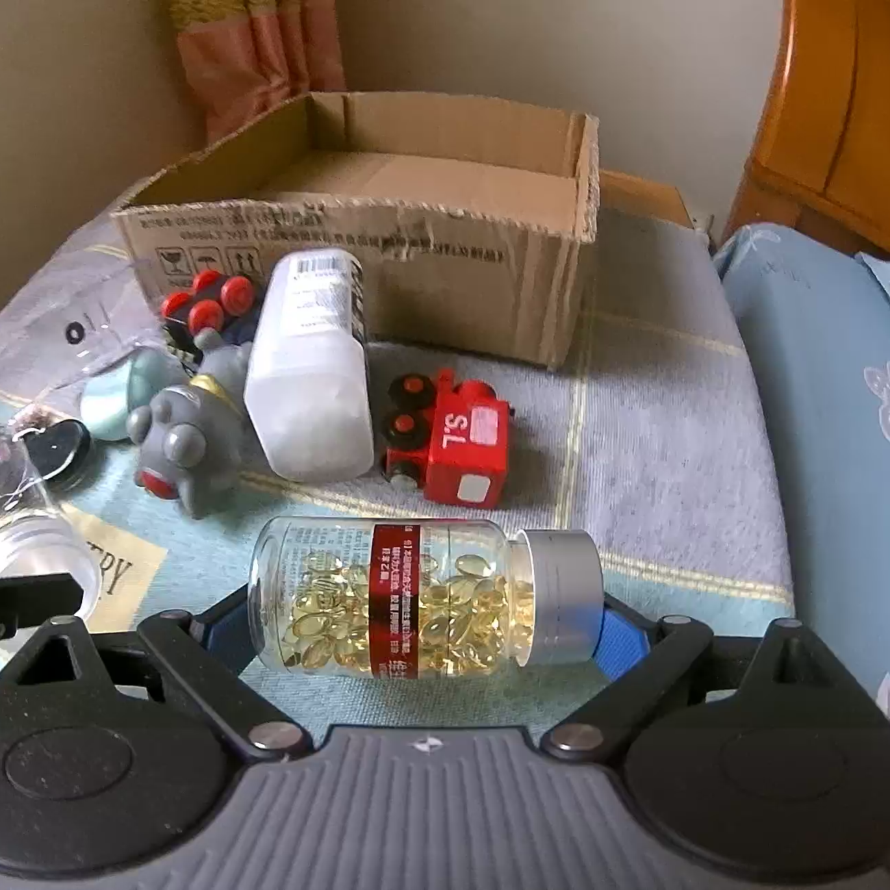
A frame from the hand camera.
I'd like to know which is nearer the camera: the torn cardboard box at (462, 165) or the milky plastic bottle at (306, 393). The nearer one is the milky plastic bottle.
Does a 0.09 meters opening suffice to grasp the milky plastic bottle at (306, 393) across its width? Yes.
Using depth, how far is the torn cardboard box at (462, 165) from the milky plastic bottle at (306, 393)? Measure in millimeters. Roughly 315 millimeters.
